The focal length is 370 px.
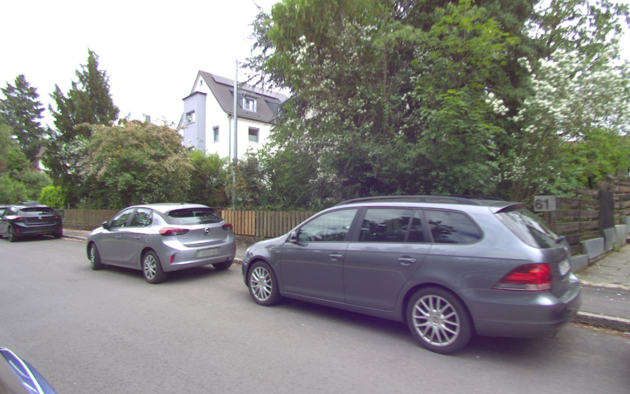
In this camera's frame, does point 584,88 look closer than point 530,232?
No

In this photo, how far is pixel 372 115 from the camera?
859 cm

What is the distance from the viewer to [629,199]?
1500 centimetres

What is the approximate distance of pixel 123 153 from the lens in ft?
50.4

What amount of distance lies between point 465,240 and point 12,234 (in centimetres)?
1737

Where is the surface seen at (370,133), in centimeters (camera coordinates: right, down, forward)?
(138, -152, 894)

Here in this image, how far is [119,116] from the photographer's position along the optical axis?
20863 millimetres

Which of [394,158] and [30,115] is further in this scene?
[30,115]

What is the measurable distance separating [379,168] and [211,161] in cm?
1741

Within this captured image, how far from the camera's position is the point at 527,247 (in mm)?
3083

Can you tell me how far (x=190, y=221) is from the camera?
22.4 feet

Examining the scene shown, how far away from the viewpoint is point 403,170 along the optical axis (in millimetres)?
7816

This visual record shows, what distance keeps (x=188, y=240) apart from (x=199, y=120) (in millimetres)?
26960

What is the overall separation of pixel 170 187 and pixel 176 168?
110 centimetres

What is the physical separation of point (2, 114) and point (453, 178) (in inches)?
3178

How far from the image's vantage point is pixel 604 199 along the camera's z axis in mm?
7589

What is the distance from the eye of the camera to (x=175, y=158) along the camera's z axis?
15.7 metres

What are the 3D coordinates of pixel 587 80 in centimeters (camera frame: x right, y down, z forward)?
(385, -160, 509)

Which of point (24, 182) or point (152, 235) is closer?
point (152, 235)

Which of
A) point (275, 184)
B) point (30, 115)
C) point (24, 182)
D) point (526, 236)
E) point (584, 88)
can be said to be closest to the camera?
point (526, 236)

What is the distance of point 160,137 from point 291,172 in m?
9.06

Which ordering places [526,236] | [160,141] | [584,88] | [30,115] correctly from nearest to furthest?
[526,236], [584,88], [160,141], [30,115]

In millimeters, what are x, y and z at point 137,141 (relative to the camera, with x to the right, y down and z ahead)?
(-7833, -2407, 16478)
